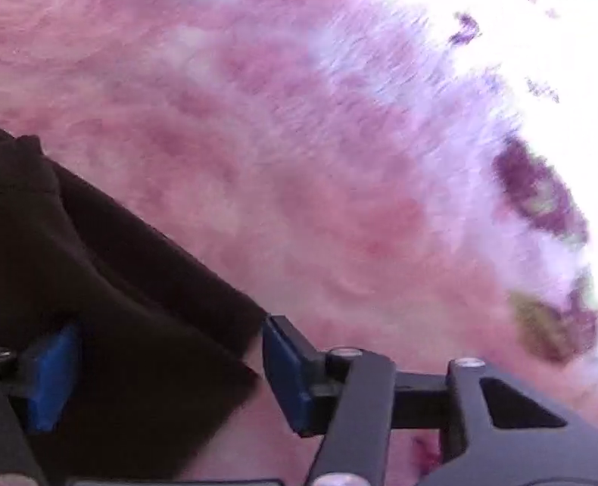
Which sits in front relative to the camera, point <278, 107> or point <189, 403>?
Answer:
point <189, 403>
point <119, 27> further from lens than point <487, 46>
Answer:
No
In terms of depth, which comes first from the camera: point <351, 248> or point <416, 96>?
Answer:
point <351, 248>
how about point <273, 210>, is it farther than 15 cm from the camera
Answer:
Yes
